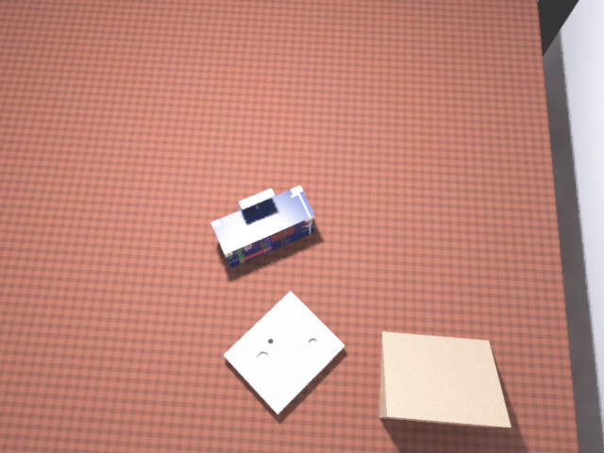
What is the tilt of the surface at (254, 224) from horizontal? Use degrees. 0 deg
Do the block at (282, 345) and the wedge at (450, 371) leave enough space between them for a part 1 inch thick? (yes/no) yes
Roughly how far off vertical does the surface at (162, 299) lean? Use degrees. 90 deg
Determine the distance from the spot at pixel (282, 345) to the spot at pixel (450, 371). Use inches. 9 inches
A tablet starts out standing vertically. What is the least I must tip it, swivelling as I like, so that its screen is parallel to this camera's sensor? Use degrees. 71 deg
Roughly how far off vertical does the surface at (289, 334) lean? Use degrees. 90 deg
